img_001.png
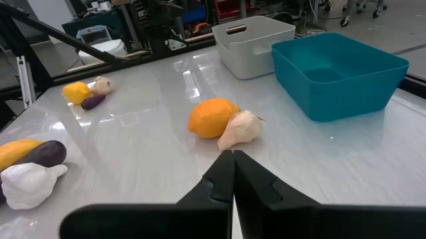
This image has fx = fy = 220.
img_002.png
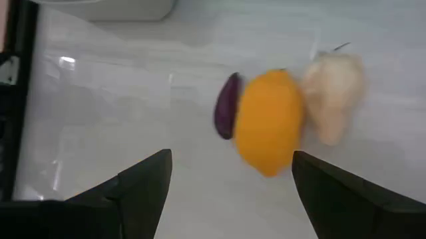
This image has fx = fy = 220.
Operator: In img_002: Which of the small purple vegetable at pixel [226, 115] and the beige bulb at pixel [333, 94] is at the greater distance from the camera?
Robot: The small purple vegetable
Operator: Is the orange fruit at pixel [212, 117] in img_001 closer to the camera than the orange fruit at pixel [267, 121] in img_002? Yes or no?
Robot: No
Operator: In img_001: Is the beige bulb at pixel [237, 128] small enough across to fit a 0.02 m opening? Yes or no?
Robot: No
